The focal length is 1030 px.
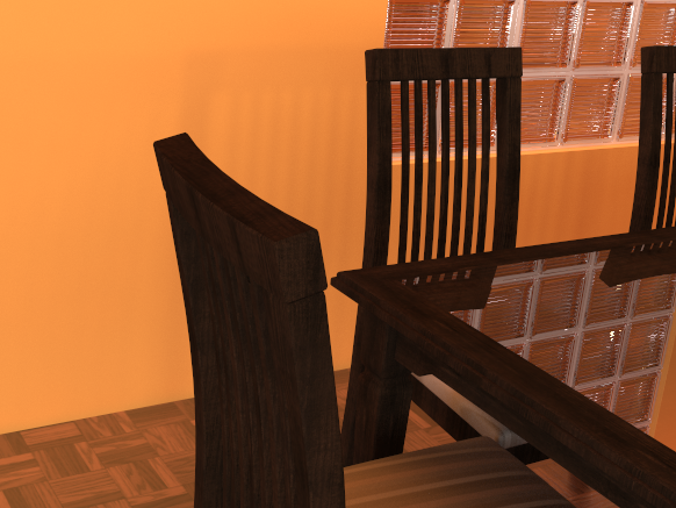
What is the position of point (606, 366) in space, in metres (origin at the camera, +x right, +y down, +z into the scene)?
(0.28, 0.12, 1.06)

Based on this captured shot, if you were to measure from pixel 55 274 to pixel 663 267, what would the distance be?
1.08 m

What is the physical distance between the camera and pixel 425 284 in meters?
1.25

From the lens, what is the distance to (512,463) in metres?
1.19

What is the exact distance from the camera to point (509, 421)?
1078 mm

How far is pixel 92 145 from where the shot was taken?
184 cm

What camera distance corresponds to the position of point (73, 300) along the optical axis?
6.29ft

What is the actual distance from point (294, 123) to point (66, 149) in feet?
1.51

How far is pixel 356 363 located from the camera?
163 centimetres

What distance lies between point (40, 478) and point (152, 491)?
0.66 feet

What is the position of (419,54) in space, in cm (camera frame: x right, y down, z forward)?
(12, -30, 155)

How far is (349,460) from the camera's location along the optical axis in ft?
5.51

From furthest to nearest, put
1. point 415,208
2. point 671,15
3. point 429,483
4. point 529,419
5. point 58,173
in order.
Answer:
point 671,15 > point 58,173 > point 415,208 > point 429,483 > point 529,419

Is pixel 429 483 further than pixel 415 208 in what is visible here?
No

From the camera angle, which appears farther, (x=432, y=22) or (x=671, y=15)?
(x=671, y=15)

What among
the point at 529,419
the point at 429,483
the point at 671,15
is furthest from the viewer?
the point at 671,15

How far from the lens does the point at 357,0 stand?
203cm

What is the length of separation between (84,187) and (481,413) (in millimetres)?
897

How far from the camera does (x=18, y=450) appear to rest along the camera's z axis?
6.17ft

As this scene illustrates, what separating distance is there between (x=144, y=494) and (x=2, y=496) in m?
0.24

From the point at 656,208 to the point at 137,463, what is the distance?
5.04 ft

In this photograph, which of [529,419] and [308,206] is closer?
[529,419]

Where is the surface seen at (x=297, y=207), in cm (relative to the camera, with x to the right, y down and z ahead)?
(-8, -10, 211)
